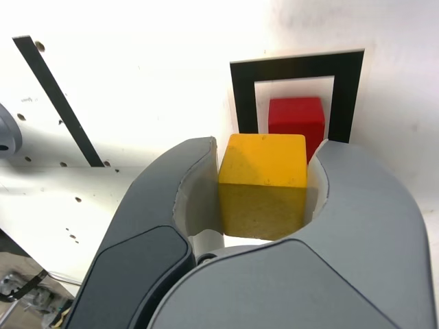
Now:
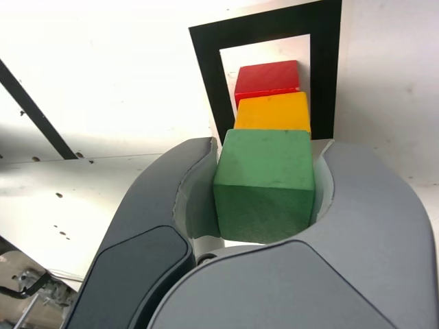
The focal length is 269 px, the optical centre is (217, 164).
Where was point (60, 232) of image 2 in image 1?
[70, 235]
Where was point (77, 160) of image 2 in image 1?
[104, 168]
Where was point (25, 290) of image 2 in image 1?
[12, 294]
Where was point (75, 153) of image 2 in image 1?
[103, 162]
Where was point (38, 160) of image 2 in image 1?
[65, 165]
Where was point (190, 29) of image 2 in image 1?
[231, 64]
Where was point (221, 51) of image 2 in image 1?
[255, 83]
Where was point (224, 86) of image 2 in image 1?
[254, 114]
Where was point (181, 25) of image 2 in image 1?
[223, 60]
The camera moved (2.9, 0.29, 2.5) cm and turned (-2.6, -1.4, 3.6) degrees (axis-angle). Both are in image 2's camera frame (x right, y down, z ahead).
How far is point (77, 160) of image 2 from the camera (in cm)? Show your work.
In image 1: (104, 168)
Lens distortion: small
With the camera's turn undone = (104, 168) rotated by (2.6, 1.4, -3.6) degrees = (112, 163)
Shift in x = 112 - 77 = 35 px
Pixels from centre = 112 - 217 = -105 px
Depth = (focal length * move right - pixels from centre * move ahead) / shift = (269 * 2.9 - (-105) * 2.5) / 35 = (780.1 - (-262.5)) / 35 = 1042.6 / 35 = 29.8 cm
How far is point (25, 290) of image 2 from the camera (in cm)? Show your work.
In image 1: (12, 294)
Lens distortion: small
With the camera's turn undone = (12, 294) rotated by (2.6, 1.4, -3.6) degrees = (34, 289)
Shift in x = 34 - 25 = 9 px, too small to triangulate
Depth: about 118.4 cm
